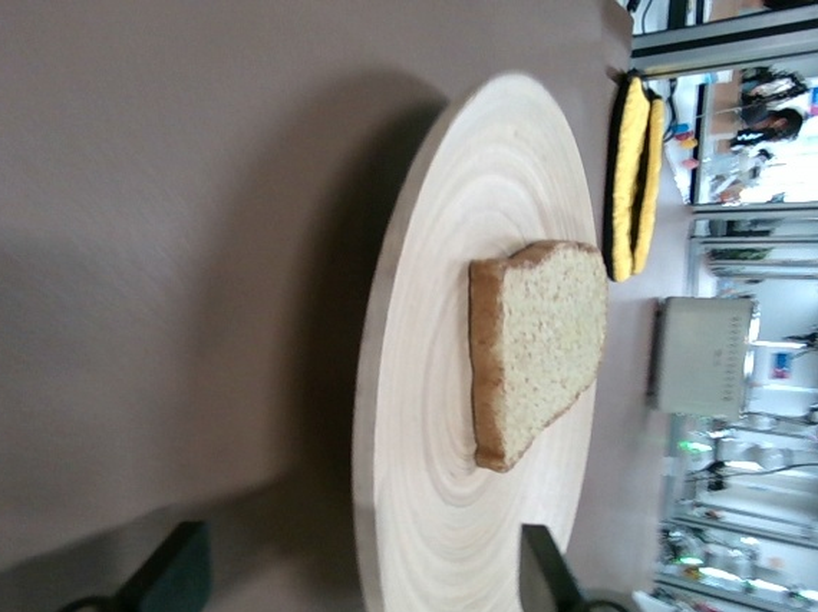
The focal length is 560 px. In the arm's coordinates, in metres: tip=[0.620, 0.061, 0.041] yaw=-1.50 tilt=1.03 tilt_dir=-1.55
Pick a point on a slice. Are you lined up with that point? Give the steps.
Slice: pixel (536, 301)
Spot straight below the gripper: (252, 526)
Gap right in the picture: about 0.180 m
Gap up in the picture: about 0.067 m
Picture right, in the arm's axes = (cos(yaw), sin(yaw)) = (cos(-1.50), sin(-1.50)) = (0.071, -0.997)
Picture up, in the arm's axes = (-sin(yaw), cos(yaw)) = (0.997, 0.071)
Move = gap right * picture right + gap up * picture up = 0.180 * (0.071, -0.997) + 0.067 * (0.997, 0.071) = (0.080, -0.175) m
Target = tip + move = (0.620, 0.061) + (0.080, -0.175) = (0.700, -0.114) m
Distance to move = sqrt(0.080^2 + (-0.175)^2) = 0.192 m
Lined up (within 0.02 m)? 0.192 >= 0.02, so no
